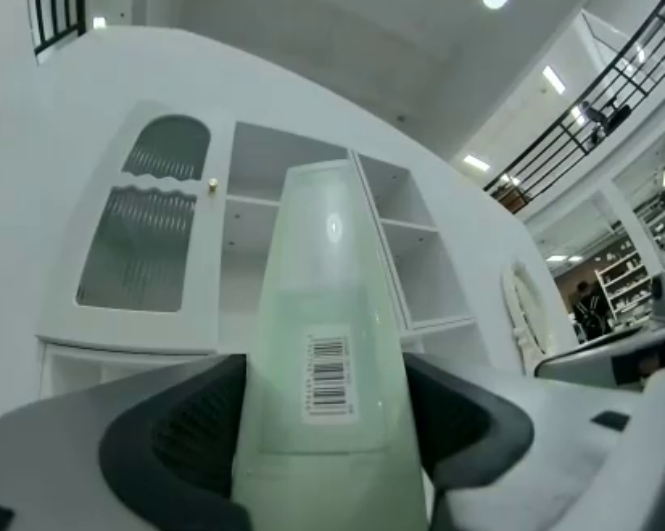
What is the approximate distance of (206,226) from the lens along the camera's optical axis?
1.413ft

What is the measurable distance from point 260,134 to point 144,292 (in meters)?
0.572

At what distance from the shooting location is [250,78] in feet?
4.086

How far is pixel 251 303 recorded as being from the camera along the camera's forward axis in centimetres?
65.6

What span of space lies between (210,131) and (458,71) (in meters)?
5.207

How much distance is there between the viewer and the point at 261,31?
274.0cm

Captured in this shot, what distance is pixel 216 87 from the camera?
105.3cm

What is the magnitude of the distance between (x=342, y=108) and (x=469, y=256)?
1.307 m

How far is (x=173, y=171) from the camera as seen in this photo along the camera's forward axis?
1.465 feet

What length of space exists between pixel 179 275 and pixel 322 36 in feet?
15.119

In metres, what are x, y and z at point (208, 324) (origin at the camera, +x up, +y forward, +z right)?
(-0.098, 0.362, -0.196)

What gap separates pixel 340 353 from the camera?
84 mm

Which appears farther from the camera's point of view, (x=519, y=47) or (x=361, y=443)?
(x=519, y=47)

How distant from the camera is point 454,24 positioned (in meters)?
2.783

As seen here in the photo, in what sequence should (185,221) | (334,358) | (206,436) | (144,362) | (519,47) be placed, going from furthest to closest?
(519,47), (185,221), (144,362), (334,358), (206,436)

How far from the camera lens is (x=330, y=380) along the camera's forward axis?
7.7 cm

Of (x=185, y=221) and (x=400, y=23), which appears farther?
(x=400, y=23)

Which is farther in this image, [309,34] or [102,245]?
[309,34]

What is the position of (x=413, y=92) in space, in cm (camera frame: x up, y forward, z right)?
(349.1, 411.3, 169.1)

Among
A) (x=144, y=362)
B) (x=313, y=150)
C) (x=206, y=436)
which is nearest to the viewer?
(x=206, y=436)

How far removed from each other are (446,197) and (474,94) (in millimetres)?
3814

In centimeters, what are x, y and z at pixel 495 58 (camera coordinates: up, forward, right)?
(340.9, 282.2, 283.6)

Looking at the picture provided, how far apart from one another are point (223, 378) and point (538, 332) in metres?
1.847
